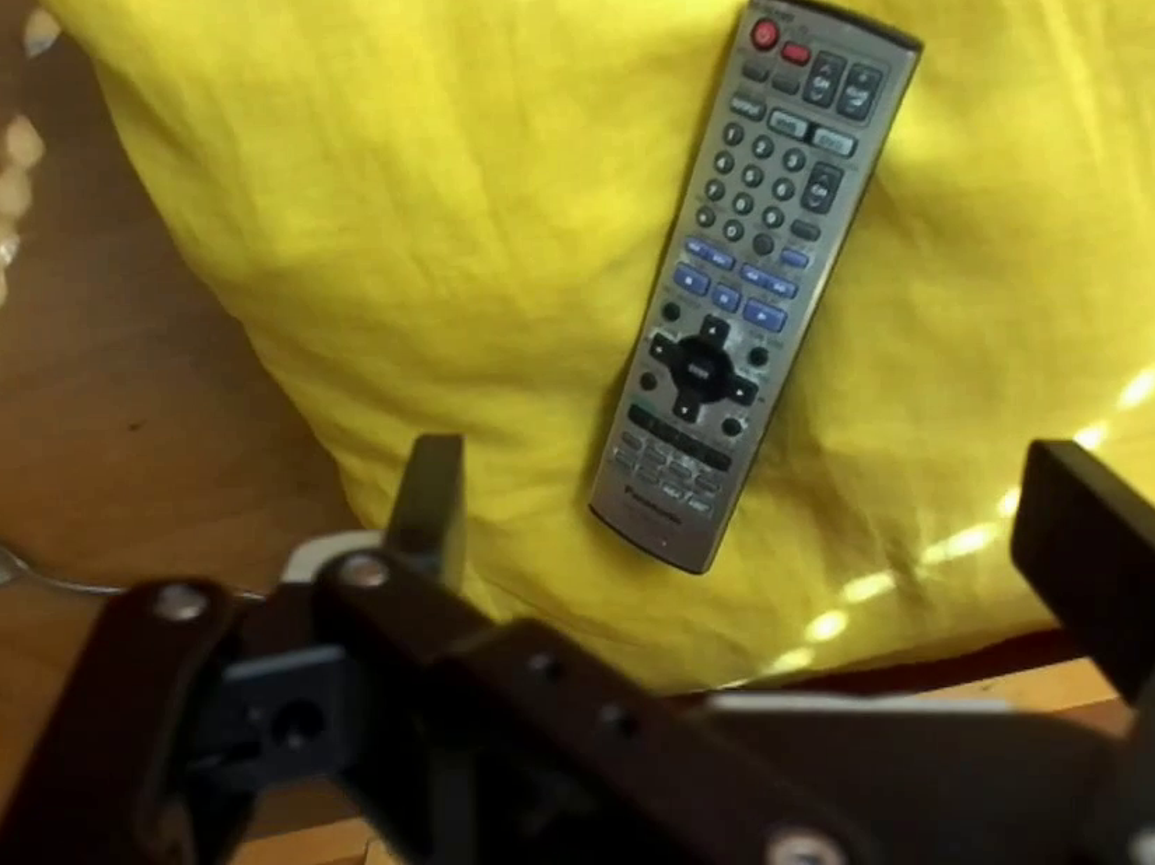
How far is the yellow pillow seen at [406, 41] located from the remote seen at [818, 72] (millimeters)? About 116 mm apart.
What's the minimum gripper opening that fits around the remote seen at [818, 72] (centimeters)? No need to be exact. roughly 5 cm
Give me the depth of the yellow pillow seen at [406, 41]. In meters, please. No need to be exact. 0.29 m.
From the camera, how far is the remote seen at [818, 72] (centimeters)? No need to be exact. Around 29 cm.
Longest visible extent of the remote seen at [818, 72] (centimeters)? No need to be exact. Best guess, 19 cm.
